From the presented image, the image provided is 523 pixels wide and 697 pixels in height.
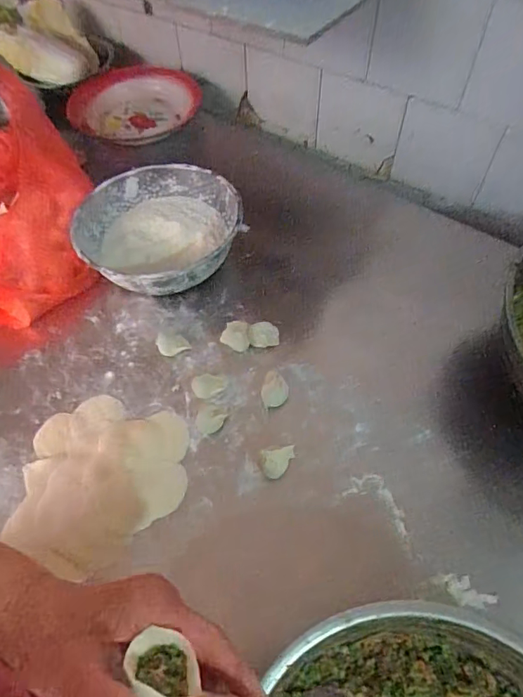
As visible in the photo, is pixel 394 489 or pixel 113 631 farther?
pixel 394 489

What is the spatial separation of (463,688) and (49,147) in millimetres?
835

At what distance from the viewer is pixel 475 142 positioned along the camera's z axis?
0.751 metres

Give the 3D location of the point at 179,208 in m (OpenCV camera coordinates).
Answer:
(-0.122, -0.209, 0.717)

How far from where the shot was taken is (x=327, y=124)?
2.983 feet

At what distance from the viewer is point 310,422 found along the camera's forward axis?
1.844 feet

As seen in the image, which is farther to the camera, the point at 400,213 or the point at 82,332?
the point at 400,213

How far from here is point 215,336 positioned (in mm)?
623

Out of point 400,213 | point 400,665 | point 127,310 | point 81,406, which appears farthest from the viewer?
point 400,213

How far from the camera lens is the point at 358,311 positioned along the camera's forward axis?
67.6cm

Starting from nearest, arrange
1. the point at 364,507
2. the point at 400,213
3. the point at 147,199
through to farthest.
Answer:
the point at 364,507 → the point at 147,199 → the point at 400,213

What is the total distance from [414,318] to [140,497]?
41.0 cm

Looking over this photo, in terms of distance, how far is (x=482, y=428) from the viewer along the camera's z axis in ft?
1.750

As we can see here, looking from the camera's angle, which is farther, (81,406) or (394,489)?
(81,406)

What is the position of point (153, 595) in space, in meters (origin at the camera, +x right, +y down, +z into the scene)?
(-0.058, 0.133, 0.259)

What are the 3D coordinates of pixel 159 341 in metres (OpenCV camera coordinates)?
(-0.131, -0.009, 0.620)

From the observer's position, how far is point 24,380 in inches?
23.66

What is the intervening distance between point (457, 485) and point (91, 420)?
41.9cm

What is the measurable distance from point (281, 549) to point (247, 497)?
64 millimetres

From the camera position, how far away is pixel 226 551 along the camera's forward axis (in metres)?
0.498

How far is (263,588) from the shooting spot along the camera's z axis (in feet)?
1.581

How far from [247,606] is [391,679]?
5.91 inches

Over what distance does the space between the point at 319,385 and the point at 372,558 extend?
0.202 meters
